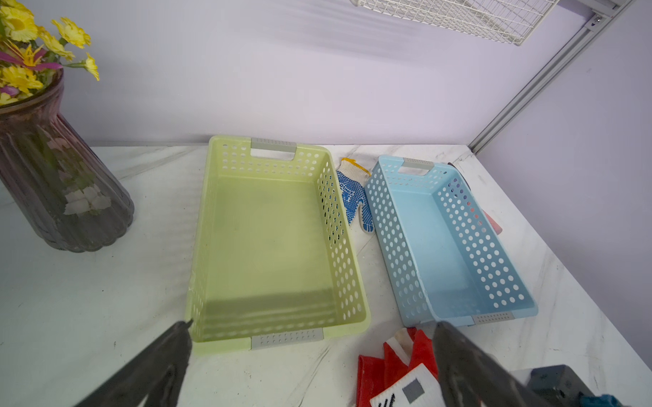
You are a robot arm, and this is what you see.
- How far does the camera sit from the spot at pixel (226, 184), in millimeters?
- 434 mm.
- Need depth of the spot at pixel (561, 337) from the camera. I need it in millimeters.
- 498 mm.
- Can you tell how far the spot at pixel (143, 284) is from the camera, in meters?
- 0.313 m.
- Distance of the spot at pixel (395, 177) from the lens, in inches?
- 21.1 in.
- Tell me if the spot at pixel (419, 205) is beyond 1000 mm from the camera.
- No.
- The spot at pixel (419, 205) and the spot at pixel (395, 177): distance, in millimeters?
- 94 mm.
